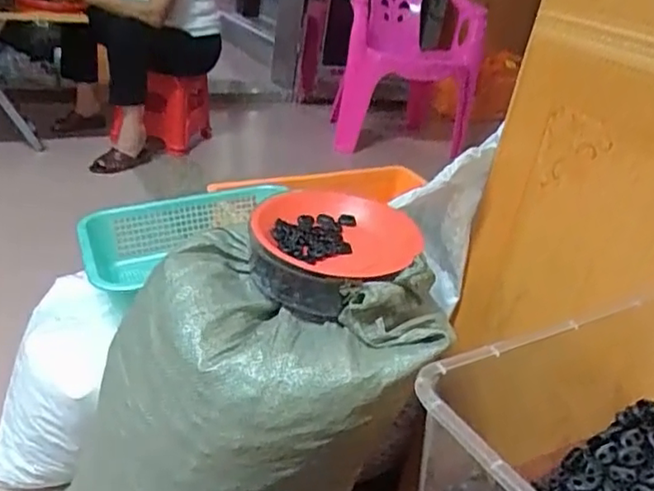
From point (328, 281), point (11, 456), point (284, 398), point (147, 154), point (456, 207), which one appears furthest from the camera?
point (147, 154)

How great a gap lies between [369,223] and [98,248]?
1.831 feet

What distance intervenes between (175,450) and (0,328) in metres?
1.257

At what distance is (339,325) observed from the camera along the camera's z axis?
0.699 metres

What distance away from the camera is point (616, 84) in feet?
2.152

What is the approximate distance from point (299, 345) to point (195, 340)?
10.8 centimetres

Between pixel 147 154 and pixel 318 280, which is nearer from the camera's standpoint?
pixel 318 280

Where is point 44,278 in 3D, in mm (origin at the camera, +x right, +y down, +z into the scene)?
(-715, 85, 1581)

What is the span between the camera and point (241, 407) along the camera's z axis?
2.023 feet

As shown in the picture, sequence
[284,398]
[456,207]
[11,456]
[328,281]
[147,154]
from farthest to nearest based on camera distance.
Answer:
[147,154] → [11,456] → [456,207] → [328,281] → [284,398]

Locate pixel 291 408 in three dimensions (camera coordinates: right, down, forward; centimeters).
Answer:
(-3.5, 15.9, 61.3)

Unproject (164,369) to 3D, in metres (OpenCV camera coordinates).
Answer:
(-0.169, 0.129, 0.654)

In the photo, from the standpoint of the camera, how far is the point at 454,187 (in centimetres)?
78.4

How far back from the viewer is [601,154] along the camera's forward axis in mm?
683

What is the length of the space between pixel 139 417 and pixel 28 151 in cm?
197.6

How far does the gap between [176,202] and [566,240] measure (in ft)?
2.424

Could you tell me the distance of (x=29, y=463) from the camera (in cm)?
99.4

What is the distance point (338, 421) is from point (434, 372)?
0.955 ft

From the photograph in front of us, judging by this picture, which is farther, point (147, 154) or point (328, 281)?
point (147, 154)

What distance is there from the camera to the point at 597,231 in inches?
27.72

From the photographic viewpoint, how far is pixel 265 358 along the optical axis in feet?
2.084

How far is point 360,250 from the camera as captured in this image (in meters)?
0.752

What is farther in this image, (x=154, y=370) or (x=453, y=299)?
(x=453, y=299)
